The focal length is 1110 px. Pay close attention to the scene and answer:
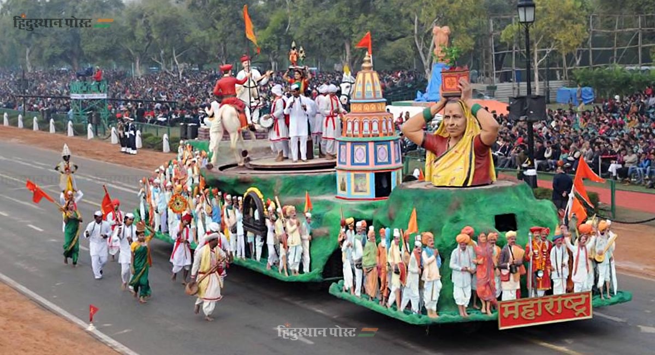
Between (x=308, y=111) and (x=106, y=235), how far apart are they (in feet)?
15.8

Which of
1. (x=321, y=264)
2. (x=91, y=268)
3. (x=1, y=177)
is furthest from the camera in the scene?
(x=1, y=177)

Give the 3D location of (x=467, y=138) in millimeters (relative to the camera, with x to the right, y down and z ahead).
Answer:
(2253, -619, 17875)

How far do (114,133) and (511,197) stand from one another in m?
35.1

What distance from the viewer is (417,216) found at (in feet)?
56.5

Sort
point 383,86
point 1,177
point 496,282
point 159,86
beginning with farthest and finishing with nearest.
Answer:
point 159,86 > point 383,86 > point 1,177 > point 496,282

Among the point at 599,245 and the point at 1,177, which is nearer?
the point at 599,245

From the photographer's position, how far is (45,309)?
2002cm

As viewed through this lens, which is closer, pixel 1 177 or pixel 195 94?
pixel 1 177

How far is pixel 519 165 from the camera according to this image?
31.1 meters

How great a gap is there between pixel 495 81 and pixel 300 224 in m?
43.8

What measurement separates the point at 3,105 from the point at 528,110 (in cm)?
5355

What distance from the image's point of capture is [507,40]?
56.7 meters

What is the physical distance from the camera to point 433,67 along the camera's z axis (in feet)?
169

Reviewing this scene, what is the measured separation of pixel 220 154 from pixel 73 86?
34020 millimetres

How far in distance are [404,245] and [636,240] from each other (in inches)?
371

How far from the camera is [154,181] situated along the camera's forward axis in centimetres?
2566

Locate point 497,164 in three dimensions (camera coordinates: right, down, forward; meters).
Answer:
(4.97, -0.39, 32.47)

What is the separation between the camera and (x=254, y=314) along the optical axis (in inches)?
747

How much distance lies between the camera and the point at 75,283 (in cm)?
2220

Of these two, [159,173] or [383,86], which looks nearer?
[159,173]

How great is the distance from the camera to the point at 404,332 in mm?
17328

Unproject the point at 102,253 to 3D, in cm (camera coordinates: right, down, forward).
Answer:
(-454, 152, 2241)
